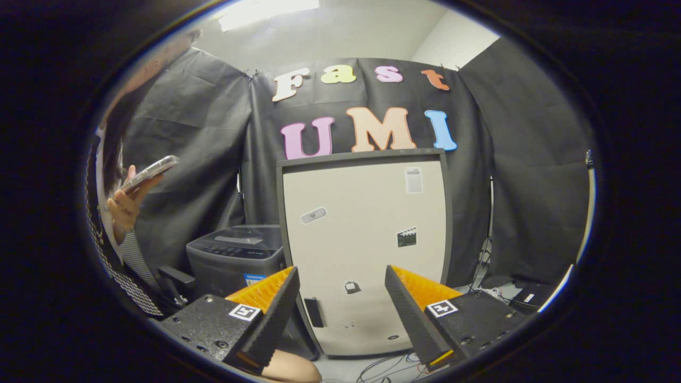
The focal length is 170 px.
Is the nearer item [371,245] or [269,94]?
[371,245]

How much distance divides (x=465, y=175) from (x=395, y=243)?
62.1 cm

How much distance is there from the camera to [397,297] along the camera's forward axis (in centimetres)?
10.6

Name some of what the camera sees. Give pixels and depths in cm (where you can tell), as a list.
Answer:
- tall beige panel (367, 234): 22.9 cm
- dark box (532, 295)
- phone (149, 173)
- grey washing machine (234, 255)

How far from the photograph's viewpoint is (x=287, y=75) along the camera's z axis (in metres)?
0.745

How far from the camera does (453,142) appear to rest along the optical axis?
63.4cm

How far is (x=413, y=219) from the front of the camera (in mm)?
225

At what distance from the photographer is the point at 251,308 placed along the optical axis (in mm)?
65

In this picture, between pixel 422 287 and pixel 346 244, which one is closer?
pixel 422 287

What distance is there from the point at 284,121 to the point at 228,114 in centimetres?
36.8

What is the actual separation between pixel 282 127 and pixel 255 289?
82.0 centimetres

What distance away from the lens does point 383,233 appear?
0.227 m

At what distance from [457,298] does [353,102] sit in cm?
84.8

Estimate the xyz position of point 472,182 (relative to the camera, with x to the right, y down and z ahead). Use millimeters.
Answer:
(558, -82, 613)

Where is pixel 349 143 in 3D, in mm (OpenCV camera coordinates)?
(20, -263, 701)

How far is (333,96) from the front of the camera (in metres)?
0.715

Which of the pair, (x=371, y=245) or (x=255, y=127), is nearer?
(x=371, y=245)

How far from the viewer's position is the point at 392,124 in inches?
26.18
